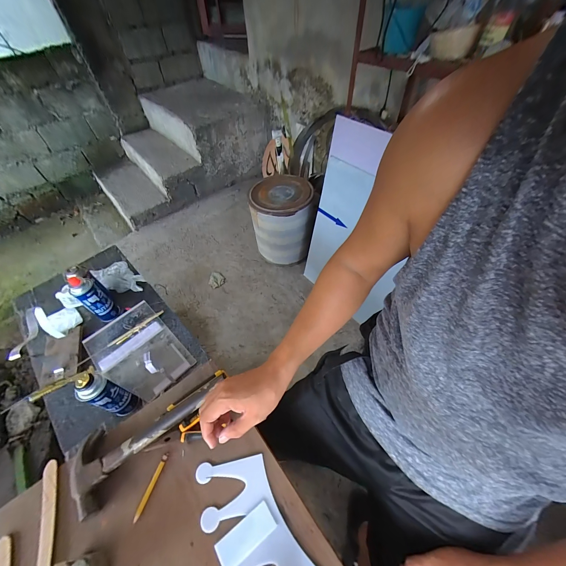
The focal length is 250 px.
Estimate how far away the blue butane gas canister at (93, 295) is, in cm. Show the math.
Edge pixels: (69, 275), (115, 318)
Actual span ≈ 20.7 cm
Span in the image = √((115 - 69)² + (318 - 275)²) = 63 px
Distance from the camera = focal length · actual span / span in the image = 250 · 20.7 / 63 = 82.1 cm
